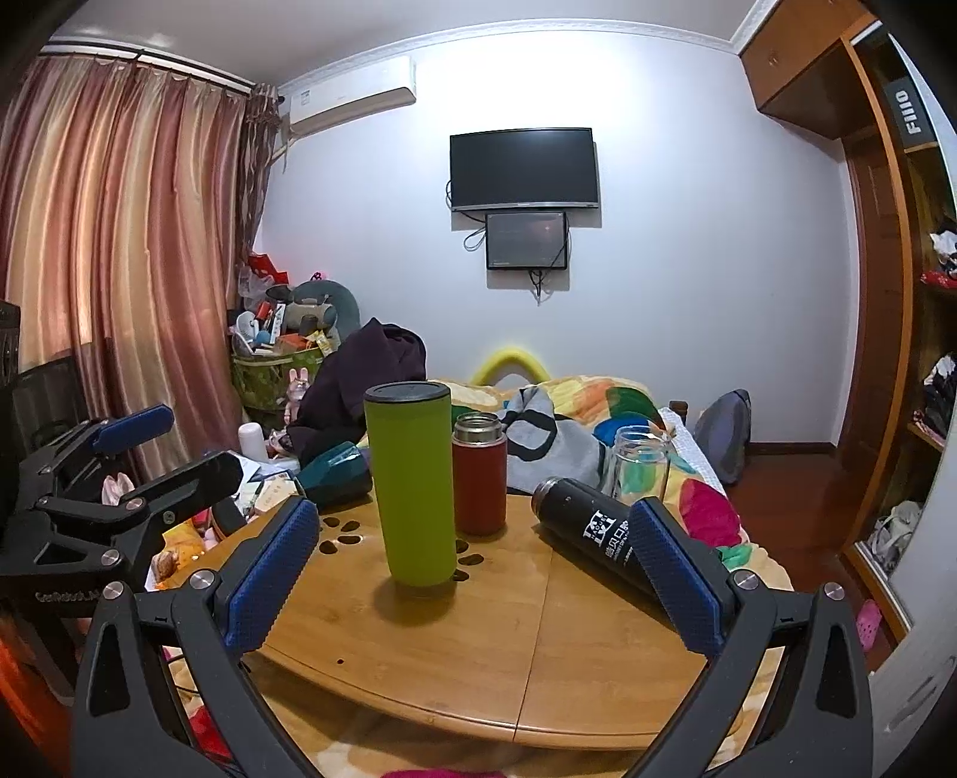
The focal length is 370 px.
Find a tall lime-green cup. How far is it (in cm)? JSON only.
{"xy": [410, 414], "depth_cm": 24.7}
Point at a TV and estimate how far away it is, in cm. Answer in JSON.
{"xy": [503, 169], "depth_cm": 160.3}
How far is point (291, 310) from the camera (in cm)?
193.1
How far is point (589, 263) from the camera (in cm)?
170.7
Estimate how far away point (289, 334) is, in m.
1.886
